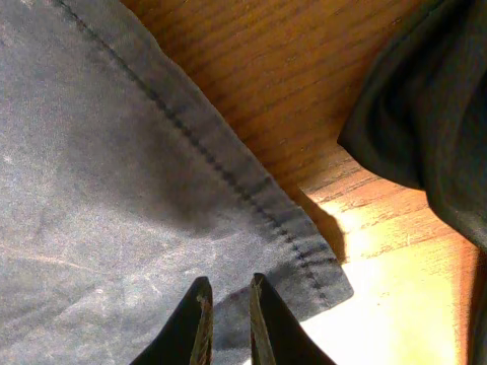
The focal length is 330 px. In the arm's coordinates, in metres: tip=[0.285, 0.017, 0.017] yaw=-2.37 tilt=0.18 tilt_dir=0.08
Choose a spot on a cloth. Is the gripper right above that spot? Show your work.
Cloth: pixel (92, 194)
Spot straight below the gripper: (239, 250)
Gap right in the picture ≈ -0.055 m
Gap up in the picture ≈ 0.019 m
Picture right, in the arm's axes = (cos(yaw), sin(yaw)) = (cos(-2.37), sin(-2.37)) = (-0.717, -0.697)
Picture up, in the arm's axes = (-sin(yaw), cos(yaw)) = (0.697, -0.717)
Move = gap right * picture right + gap up * picture up = -0.055 * (-0.717, -0.697) + 0.019 * (0.697, -0.717) = (0.053, 0.025) m
Target = tip + move = (0.285, 0.017) + (0.053, 0.025) = (0.338, 0.042) m
Distance to move = sqrt(0.053^2 + 0.025^2) = 0.059 m
Lined up (within 0.02 m)? 0.059 >= 0.02, so no
